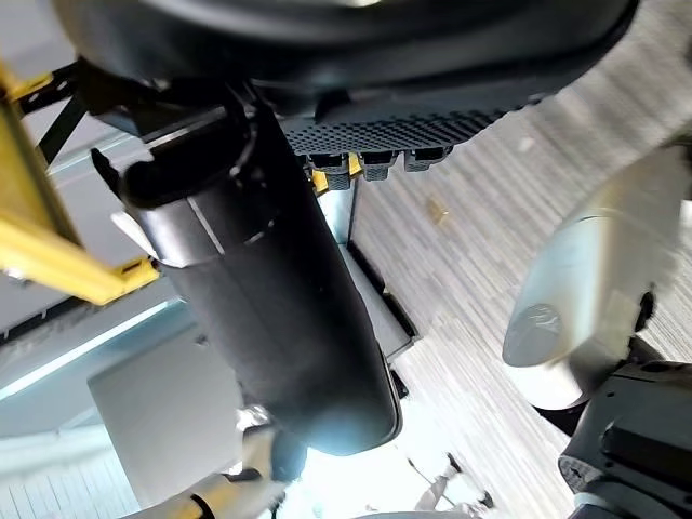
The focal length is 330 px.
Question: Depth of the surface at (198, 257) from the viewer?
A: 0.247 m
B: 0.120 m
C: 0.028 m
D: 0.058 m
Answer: D

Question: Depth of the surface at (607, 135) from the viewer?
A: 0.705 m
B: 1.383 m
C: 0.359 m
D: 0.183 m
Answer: A

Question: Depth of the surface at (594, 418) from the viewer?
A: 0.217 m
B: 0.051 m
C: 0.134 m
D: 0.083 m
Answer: A

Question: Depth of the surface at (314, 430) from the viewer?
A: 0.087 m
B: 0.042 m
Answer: A

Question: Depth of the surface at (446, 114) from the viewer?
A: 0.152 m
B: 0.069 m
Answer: B

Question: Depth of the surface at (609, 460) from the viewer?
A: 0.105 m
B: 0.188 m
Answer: B

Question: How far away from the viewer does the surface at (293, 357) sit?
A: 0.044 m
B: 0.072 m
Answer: B

